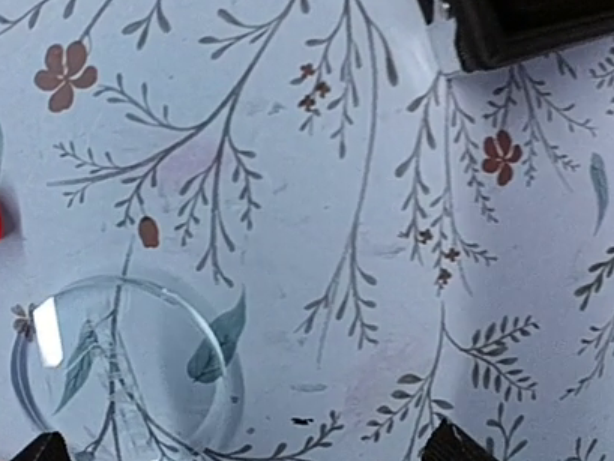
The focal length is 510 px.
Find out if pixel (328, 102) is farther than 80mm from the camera Yep.
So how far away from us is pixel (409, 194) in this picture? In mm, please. The distance between the lens and pixel (409, 194) is 137mm.
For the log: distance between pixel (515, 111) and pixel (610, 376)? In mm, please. The estimated distance from pixel (610, 376) to pixel (515, 111) is 99mm.
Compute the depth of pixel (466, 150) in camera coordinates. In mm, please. The camera sees pixel (466, 150) at a depth of 138mm.
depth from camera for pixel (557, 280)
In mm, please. The distance between the lens and pixel (557, 280) is 148mm.
